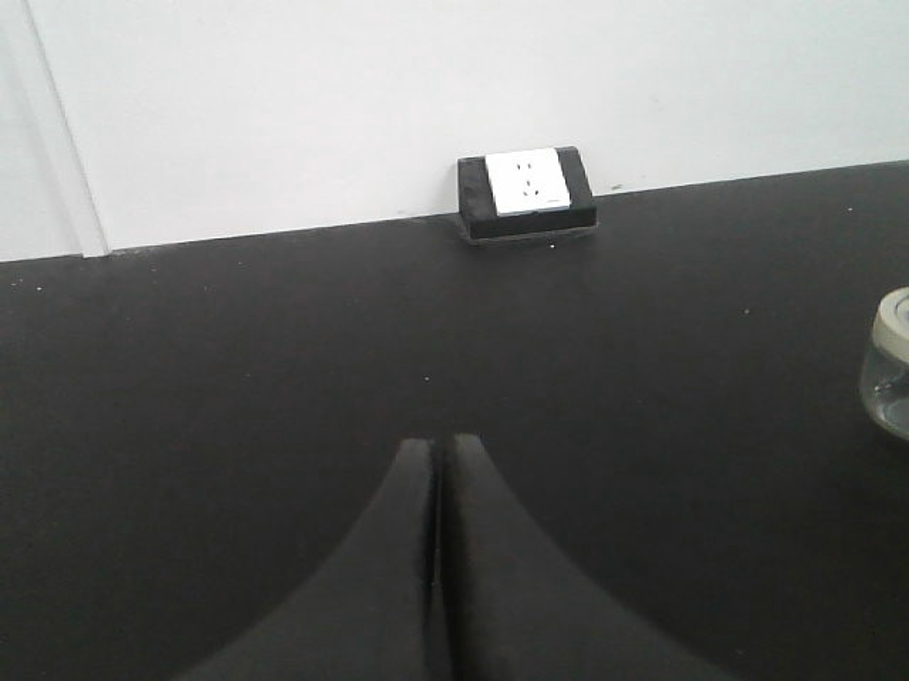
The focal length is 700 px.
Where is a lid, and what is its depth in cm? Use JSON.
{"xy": [885, 325], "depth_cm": 43.4}
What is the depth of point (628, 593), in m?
0.38
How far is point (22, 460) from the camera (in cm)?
50.1
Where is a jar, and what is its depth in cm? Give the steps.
Location: (885, 372)
Opposite edges: (884, 298), (884, 427)
Apparent size = 427 - 298 = 129 px
Actual size ~ 8.3 cm
Depth = focal length * actual size / apparent size = 700 * 8.3 / 129 = 45.0 cm
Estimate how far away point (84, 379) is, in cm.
58.9
